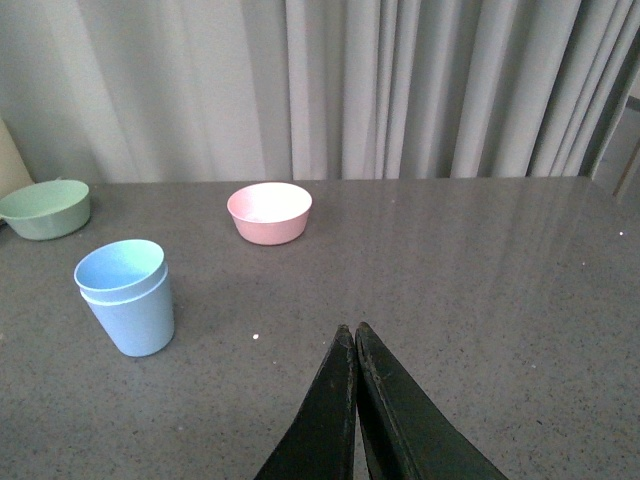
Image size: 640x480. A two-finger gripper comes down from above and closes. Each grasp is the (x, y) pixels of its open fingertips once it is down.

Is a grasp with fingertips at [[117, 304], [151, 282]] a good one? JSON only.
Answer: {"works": false, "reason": "too_narrow"}

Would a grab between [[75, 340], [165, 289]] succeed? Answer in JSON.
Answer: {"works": false, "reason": "finger_hits_object"}

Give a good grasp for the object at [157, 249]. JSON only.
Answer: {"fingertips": [[76, 304], [176, 273]]}

